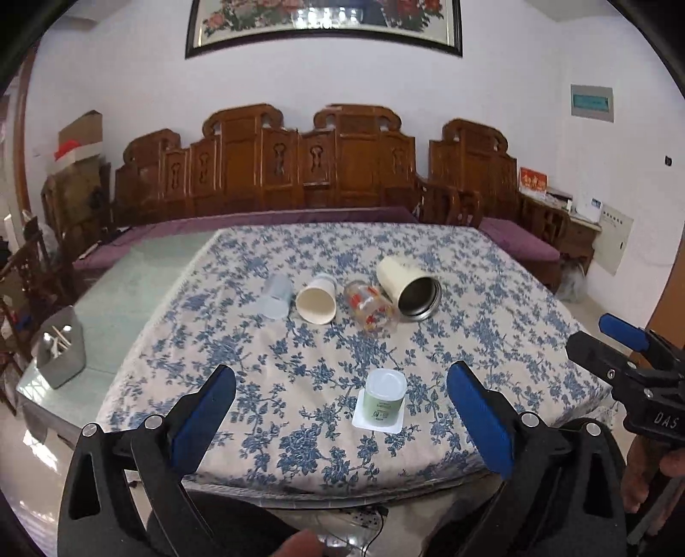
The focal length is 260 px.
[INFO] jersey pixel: No jersey in this image.
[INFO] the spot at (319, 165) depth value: 143.2 centimetres.
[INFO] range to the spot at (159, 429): 6.3 centimetres.
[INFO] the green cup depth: 27.3 centimetres.
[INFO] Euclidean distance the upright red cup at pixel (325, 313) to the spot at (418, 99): Can't see any upright red cup.
